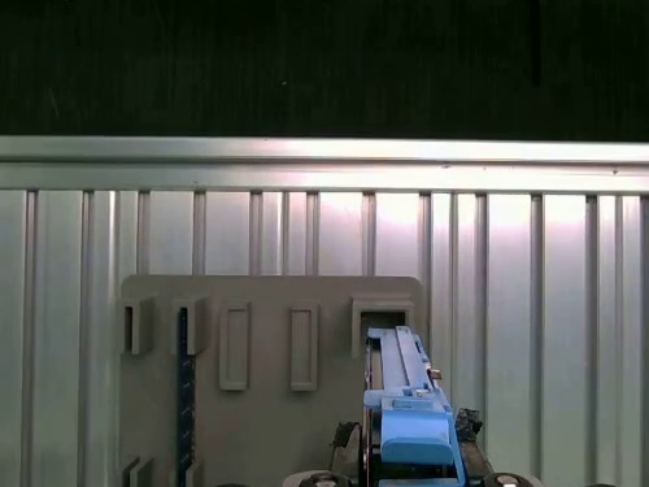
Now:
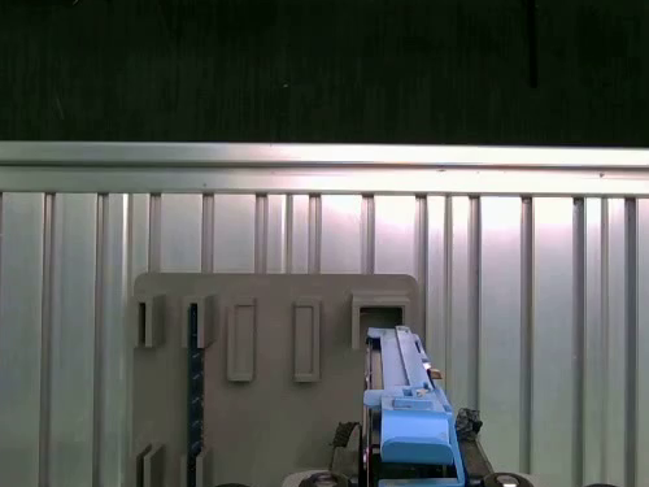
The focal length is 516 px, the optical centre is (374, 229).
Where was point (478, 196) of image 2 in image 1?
[485, 194]
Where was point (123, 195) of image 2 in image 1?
[110, 193]
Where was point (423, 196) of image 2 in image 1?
[427, 194]
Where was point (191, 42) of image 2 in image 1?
[188, 39]
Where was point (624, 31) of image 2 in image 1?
[629, 28]
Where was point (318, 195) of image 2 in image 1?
[316, 193]
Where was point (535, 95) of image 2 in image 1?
[538, 93]
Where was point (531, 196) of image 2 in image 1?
[541, 194]
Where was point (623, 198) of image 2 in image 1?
[639, 195]
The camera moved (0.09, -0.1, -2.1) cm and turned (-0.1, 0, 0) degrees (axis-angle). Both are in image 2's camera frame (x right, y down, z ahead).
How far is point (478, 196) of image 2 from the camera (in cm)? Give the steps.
Match in image 1: (485, 194)
Lens distortion: small
Without the rotation = (485, 194) rotated by (0.1, 0, 0) degrees = (485, 193)
Shift in x = 485 − 478 = 7 px, too small to triangulate
Depth ≈ 38.6 cm
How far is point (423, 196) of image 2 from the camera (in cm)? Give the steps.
Match in image 1: (427, 194)
Lens distortion: small
Without the rotation = (427, 194) rotated by (0.1, 0, 0) degrees = (427, 193)
Shift in x = 427 − 423 = 4 px, too small to triangulate
Depth ≈ 38.5 cm
